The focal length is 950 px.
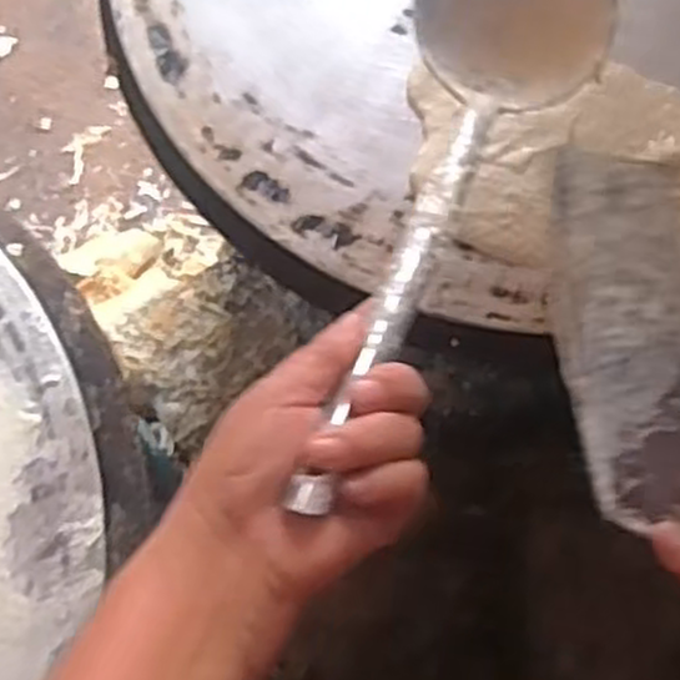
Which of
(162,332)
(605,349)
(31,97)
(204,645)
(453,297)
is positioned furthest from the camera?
(31,97)

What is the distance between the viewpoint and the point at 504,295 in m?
0.588

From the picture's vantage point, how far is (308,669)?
1.199 m

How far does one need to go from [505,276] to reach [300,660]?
75.1 cm

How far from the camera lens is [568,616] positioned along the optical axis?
48.68 inches

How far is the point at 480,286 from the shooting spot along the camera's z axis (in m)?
0.585

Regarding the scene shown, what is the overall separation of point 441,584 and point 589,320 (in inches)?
30.42

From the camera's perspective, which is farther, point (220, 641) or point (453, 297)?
point (453, 297)

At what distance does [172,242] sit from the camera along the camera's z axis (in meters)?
1.389

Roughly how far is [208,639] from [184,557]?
0.029 meters

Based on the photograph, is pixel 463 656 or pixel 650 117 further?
pixel 463 656

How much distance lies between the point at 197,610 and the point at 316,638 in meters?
0.894

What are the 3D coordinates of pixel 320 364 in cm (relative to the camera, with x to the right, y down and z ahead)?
(-0.7, 0.9, 38.4)

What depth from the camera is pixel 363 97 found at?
2.032 ft

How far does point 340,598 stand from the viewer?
1.209 meters

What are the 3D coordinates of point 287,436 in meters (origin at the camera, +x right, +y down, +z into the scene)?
(-0.019, 0.035, 0.368)

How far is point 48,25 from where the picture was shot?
1500 millimetres

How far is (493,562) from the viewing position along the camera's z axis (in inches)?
48.86

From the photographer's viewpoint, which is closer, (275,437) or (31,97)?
(275,437)

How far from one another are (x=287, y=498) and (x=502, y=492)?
903mm

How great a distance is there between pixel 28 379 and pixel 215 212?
151 millimetres

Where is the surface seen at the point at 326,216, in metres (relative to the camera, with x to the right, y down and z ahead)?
(-0.008, -0.079, 0.604)

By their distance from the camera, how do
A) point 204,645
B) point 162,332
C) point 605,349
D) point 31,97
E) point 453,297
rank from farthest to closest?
point 31,97, point 162,332, point 453,297, point 605,349, point 204,645
